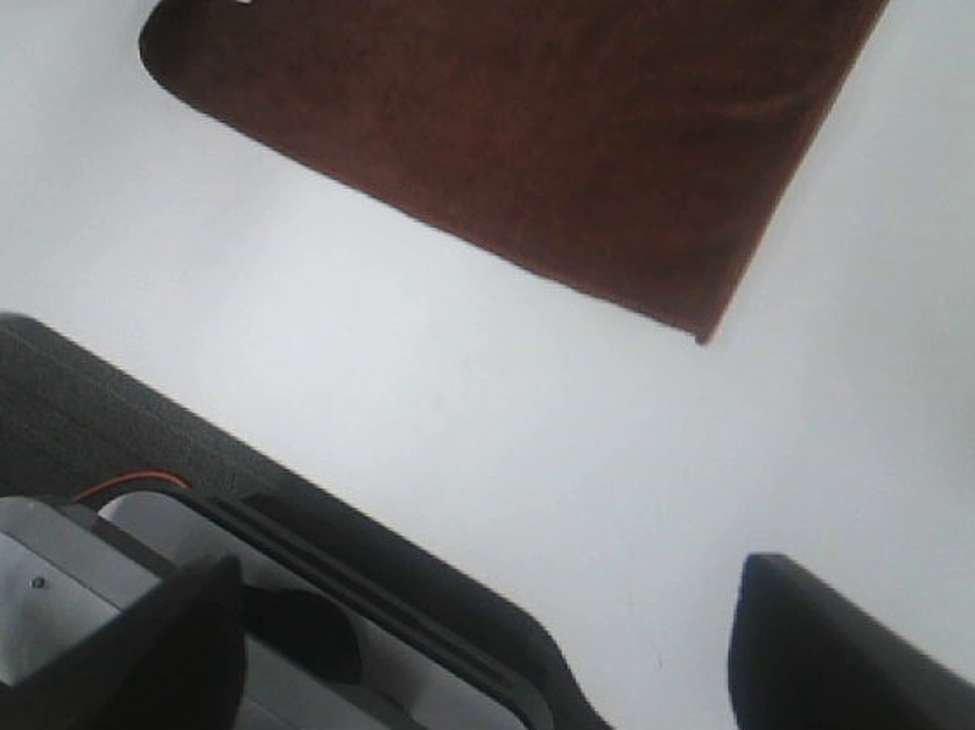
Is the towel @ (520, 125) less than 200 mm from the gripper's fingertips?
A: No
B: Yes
A
